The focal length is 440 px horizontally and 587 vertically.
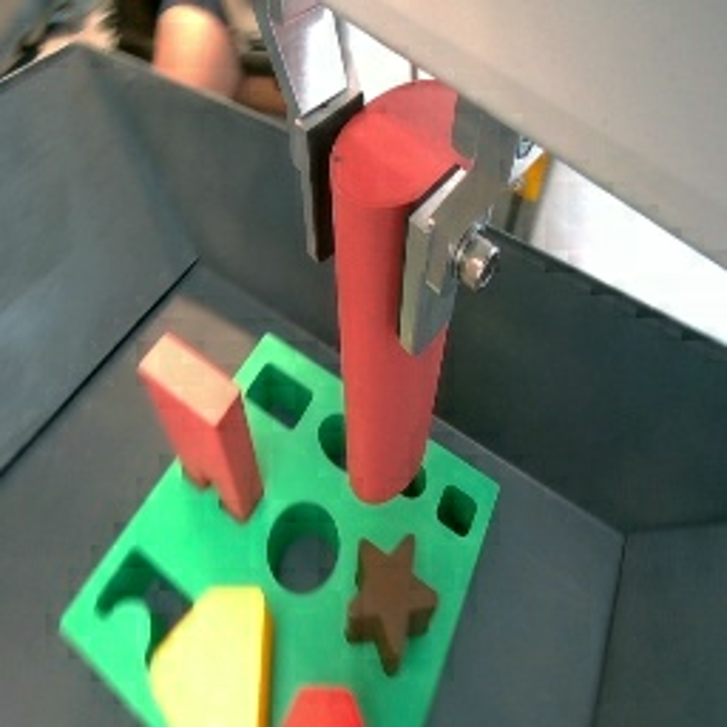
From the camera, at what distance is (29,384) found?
1.354 ft

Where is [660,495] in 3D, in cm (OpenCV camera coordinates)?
(24.5, 8.0, 35.2)

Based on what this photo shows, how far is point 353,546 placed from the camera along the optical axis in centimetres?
32.3

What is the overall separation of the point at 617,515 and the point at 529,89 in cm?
39.0

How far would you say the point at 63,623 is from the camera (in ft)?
0.968

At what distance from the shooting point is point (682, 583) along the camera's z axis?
326mm

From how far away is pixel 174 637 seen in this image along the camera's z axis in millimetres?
245

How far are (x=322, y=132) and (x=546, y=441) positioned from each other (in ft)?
1.065

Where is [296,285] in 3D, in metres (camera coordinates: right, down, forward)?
(-0.061, -0.061, 0.464)

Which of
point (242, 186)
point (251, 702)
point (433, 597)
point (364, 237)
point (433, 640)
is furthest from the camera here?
point (242, 186)

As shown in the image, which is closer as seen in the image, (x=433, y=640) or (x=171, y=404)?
(x=171, y=404)

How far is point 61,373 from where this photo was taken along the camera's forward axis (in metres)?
0.429

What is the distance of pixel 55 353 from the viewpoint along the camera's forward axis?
16.87 inches

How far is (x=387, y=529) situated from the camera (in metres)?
0.330

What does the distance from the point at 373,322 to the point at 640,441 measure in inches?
11.68

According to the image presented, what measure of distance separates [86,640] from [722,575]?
44.0cm

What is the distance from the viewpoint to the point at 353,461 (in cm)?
22.5

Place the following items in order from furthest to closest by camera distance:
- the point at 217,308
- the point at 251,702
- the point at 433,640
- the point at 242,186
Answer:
1. the point at 217,308
2. the point at 242,186
3. the point at 433,640
4. the point at 251,702

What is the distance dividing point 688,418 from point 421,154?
0.988ft

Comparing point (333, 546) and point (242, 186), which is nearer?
point (333, 546)

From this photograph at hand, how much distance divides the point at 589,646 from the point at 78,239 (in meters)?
0.547

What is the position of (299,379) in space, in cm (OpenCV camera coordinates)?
(-4.9, 1.1, 39.3)

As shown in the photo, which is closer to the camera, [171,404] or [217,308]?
[171,404]
